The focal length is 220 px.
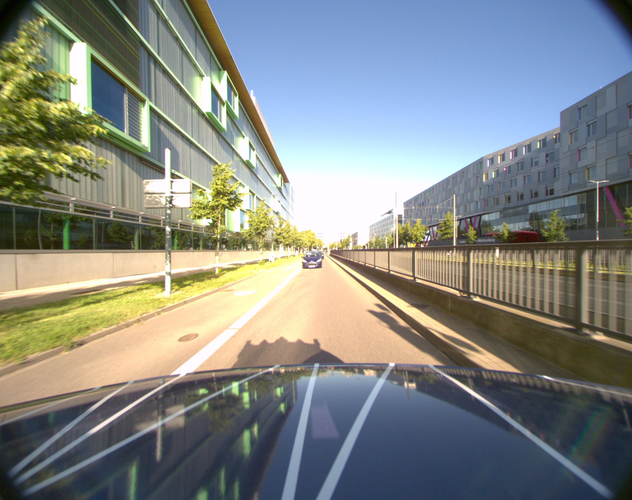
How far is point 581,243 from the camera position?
130 feet

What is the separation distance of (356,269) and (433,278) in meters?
10.9

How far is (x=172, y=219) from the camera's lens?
16778mm

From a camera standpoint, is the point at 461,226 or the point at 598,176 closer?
the point at 598,176

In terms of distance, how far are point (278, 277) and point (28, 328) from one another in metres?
10.1

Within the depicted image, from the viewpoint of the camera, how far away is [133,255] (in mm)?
13145

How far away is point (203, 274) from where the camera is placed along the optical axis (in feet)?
48.5

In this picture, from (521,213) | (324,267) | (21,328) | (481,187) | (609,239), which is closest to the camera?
(21,328)

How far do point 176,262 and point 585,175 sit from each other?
6358 cm

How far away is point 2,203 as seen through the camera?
407cm

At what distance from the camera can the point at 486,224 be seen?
64037mm

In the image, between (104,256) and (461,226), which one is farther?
(461,226)

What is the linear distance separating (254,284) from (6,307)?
7.65 meters

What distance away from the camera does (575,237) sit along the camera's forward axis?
133ft

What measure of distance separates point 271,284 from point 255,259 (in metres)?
23.6

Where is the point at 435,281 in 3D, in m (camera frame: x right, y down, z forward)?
(2.89, 0.72, 5.44)

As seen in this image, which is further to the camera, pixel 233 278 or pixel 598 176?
pixel 598 176

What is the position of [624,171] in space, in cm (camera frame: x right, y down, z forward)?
(4689, -1228, 3382)

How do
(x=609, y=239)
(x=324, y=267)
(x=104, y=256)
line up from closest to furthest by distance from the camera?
(x=104, y=256)
(x=324, y=267)
(x=609, y=239)

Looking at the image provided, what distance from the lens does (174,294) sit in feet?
29.2

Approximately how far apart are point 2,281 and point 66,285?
199 cm

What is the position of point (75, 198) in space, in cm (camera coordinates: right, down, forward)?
(-1104, -246, 1016)

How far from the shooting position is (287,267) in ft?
73.4
